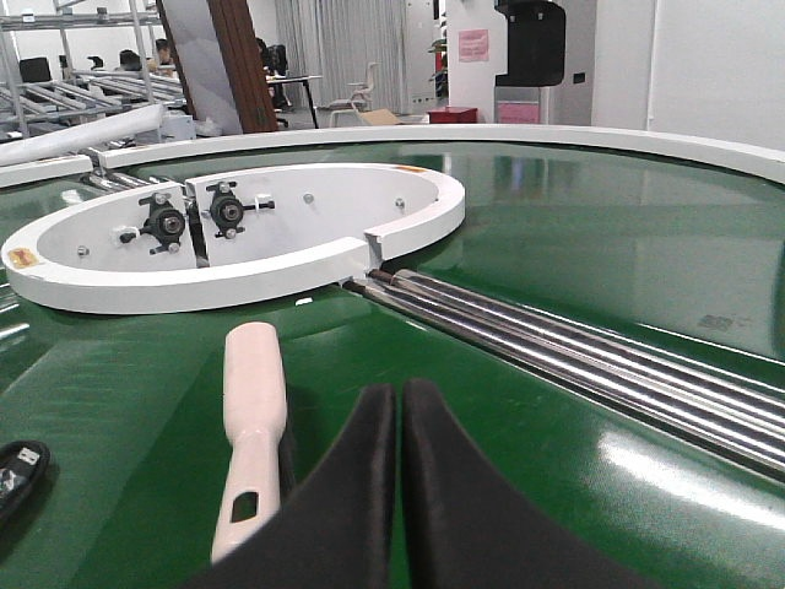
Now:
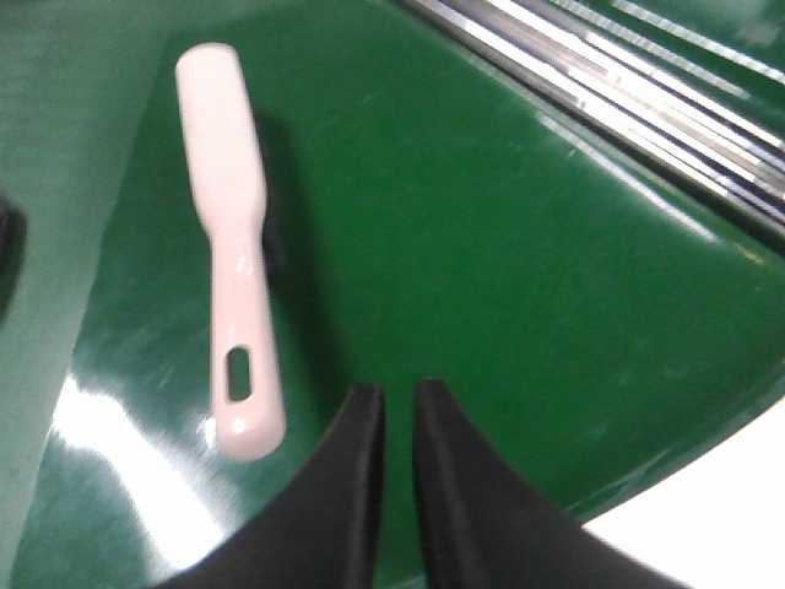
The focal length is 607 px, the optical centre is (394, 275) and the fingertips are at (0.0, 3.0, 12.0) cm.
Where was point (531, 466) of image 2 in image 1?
out of view
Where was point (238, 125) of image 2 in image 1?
[271, 368]
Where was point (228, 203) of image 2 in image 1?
[254, 413]
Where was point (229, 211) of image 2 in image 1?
[254, 418]
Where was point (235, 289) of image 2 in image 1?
[250, 460]
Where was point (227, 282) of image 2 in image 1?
[244, 457]
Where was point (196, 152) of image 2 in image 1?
[232, 386]
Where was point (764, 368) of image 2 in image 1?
out of view
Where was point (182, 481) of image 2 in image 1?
out of view
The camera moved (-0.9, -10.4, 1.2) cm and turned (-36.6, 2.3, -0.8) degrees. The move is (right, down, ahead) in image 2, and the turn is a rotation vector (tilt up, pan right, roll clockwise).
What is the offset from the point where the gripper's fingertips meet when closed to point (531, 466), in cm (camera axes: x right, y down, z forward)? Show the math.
In image 1: out of view, so can't triangulate
Estimated depth ≈ 28.9 cm
Right of the camera = (x − centre x) × depth / focal length = (531 − 394) × 28.9 / 607 = 6.5 cm
Down from the camera = (y − centre y) × depth / focal length = (466 − 275) × 28.9 / 607 = 9.1 cm
From the fingertips = (right, down, depth) − fingertips = (6.5, 9.1, 28.9) − (0.0, 3.0, 12.0) = (6.5, 6.1, 16.9) cm
Would closing now pinch that exact spot? no
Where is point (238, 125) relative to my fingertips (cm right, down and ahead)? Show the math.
In image 1: (271, 368)
Lens distortion: small
Corrected for the turn = (271, 368) rotated by (36.6, -2.3, 0.8) degrees = (230, -50)
Parallax in y = -50 − 125 = -175 px
Pixels from centre = -50 − 275 = -325 px
Depth = (focal length × move down − pixels from centre × move ahead) / parallax = (607 × (-10.4) − (-325) × 1.2) / (-175) = (-6312.8 − (-390)) / (-175) = -5922.8 / (-175) = 33.8 cm
Right of the camera = (x − centre x) × depth / focal length = (238 − 394) × 33.8 / 607 = -8.7 cm
Down from the camera = (y − centre y) × depth / focal length = (125 − 275) × 33.8 / 607 = -8.4 cm
From the fingertips = (right, down, depth) − fingertips = (-8.7, -8.4, 33.8) − (0.0, 3.0, 12.0) = (-8.7, -11.4, 21.8) cm
Would closing now pinch that exact spot? no
